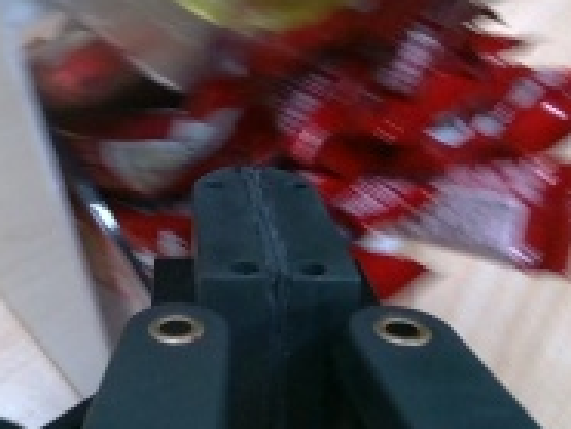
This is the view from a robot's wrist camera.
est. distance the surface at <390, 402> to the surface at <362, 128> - 8.0 cm
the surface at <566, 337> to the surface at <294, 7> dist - 18.1 cm
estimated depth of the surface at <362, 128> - 13.7 cm
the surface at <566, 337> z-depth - 24.3 cm
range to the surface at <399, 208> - 13.8 cm
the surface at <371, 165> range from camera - 14.5 cm
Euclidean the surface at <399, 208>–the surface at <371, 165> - 1.3 cm
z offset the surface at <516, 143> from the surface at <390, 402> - 9.1 cm
